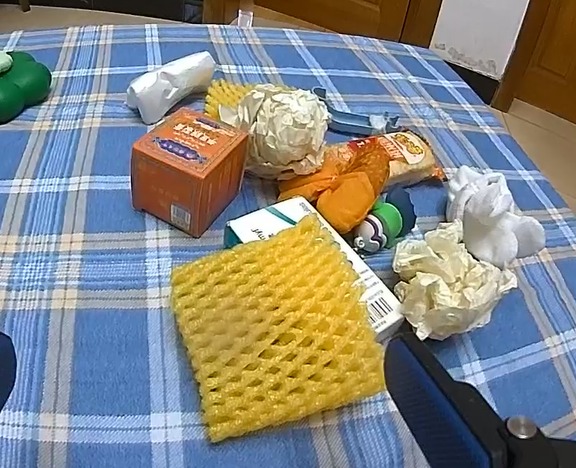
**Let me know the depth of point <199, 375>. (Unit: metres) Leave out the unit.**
0.162

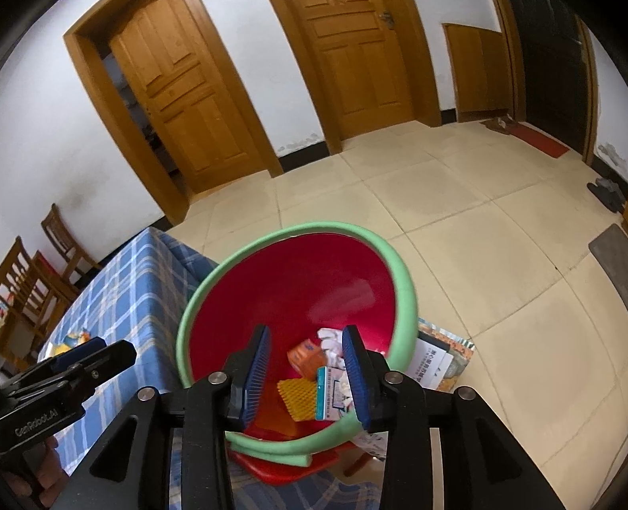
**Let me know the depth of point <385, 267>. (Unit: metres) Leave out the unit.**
0.212

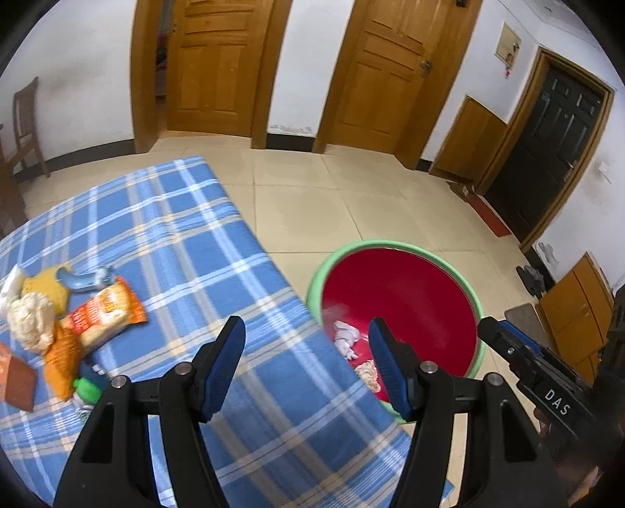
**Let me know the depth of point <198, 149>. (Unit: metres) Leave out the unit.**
1.421

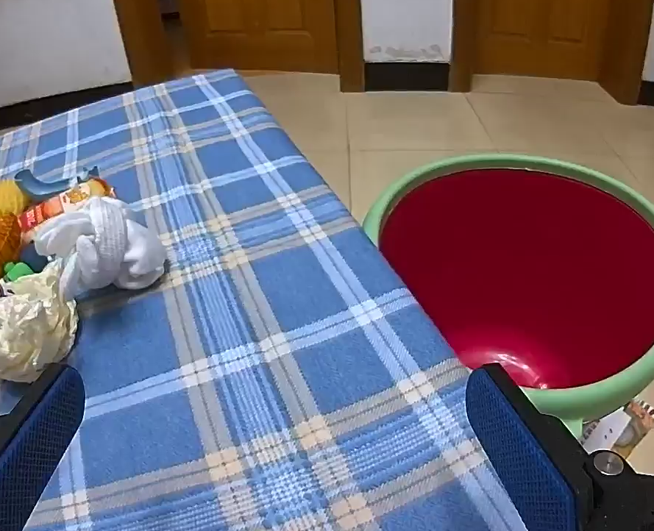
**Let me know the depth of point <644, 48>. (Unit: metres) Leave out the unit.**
1.515

